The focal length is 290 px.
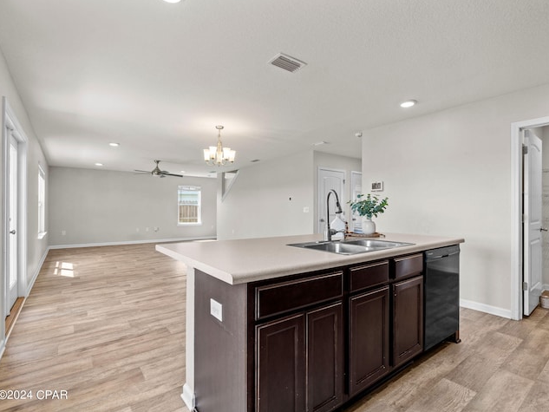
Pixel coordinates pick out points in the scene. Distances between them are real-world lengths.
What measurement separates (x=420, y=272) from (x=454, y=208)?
179cm

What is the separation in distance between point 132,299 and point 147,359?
5.59 ft

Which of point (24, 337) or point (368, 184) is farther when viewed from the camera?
point (368, 184)

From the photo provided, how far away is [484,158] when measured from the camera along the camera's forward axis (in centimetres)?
325

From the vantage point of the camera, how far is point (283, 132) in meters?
4.70

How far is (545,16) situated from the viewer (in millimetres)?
1865

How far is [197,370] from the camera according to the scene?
1668 millimetres

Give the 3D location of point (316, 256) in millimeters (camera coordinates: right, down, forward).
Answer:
(238, 281, 1616)

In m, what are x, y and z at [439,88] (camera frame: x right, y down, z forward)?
(1.69, -1.20, 2.96)

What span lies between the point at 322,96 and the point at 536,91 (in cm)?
212

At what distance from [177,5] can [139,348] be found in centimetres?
258

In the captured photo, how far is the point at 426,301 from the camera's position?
217cm

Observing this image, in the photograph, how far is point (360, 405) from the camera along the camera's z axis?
1711 millimetres

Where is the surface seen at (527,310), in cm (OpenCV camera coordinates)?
(269, 111, 307)

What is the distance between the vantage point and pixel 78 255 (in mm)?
7215

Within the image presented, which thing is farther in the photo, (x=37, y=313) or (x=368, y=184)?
(x=368, y=184)

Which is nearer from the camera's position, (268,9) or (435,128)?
(268,9)

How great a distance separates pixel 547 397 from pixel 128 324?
3.37 metres

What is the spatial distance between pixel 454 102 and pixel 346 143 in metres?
2.23

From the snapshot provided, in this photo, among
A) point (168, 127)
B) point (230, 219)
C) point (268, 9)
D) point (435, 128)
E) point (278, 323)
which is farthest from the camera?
point (230, 219)

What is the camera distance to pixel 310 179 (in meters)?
6.07

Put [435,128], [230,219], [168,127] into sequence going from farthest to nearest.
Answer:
[230,219] > [168,127] > [435,128]

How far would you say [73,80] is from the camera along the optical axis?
2775mm
